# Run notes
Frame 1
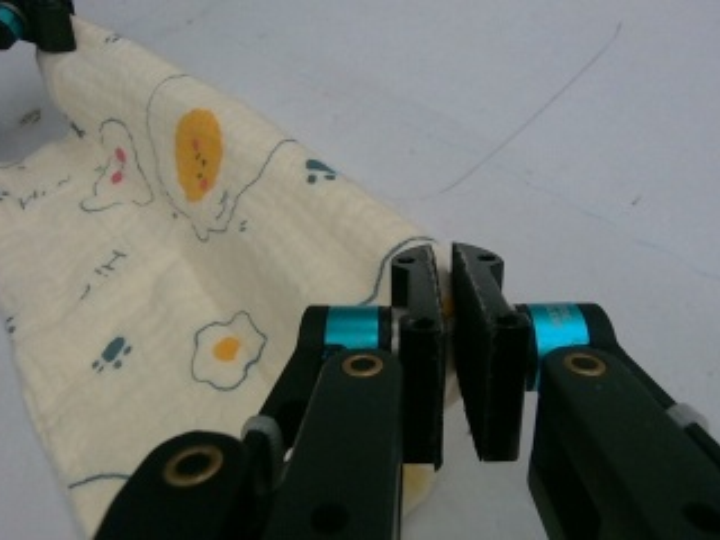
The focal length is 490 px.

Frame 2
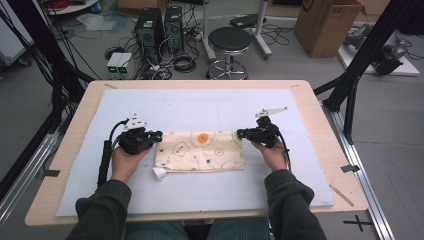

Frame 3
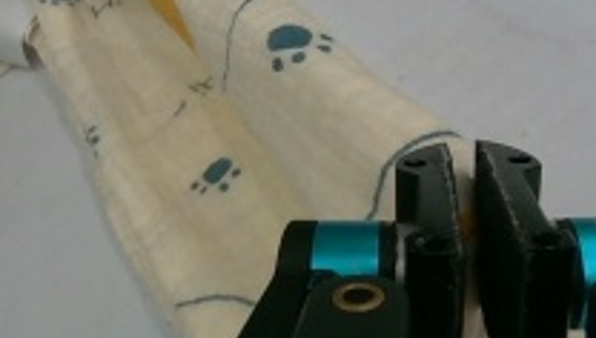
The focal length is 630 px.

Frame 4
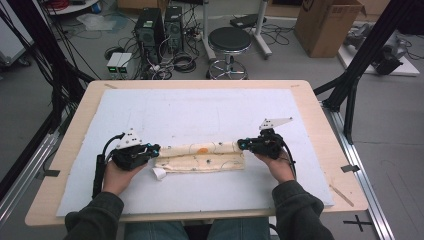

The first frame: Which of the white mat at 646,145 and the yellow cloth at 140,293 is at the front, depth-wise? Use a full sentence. Measured from the camera, the closer of the white mat at 646,145 and the yellow cloth at 140,293 is the white mat.
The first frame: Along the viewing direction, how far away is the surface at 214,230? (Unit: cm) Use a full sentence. In camera coordinates, the surface at 214,230 has a depth of 18.6 cm.
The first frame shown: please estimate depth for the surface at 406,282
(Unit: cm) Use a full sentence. Looking through the camera, the surface at 406,282 is about 9.6 cm away.
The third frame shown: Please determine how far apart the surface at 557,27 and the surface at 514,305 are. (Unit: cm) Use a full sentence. From the surface at 557,27 to the surface at 514,305 it is 14.7 cm.
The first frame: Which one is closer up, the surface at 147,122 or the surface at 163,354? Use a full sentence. The nearer to the camera, of the surface at 147,122 and the surface at 163,354, is the surface at 163,354.
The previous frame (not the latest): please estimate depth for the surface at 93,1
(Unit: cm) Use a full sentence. In camera coordinates, the surface at 93,1 has a depth of 30.3 cm.
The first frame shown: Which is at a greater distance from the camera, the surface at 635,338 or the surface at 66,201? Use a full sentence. As for the surface at 635,338 and the surface at 66,201, the farther away is the surface at 66,201.
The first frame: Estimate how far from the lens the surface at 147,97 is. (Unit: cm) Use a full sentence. From the lens, the surface at 147,97 is about 21.4 cm away.
